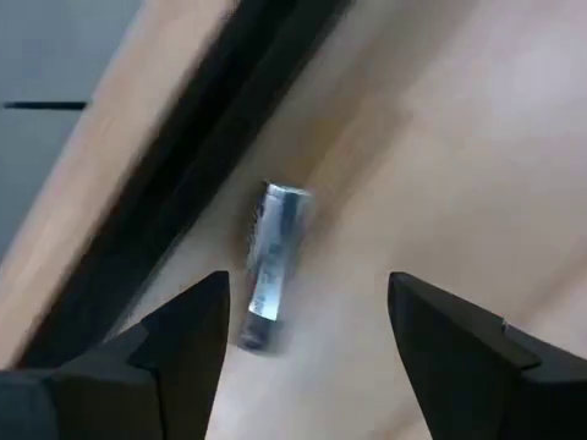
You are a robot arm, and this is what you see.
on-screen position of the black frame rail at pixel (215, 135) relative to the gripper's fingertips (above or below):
Above
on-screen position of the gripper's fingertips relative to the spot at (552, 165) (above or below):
Below
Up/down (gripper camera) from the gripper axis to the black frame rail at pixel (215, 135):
Up
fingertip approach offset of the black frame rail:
0.5 cm
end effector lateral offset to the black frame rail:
Left 2.6 cm
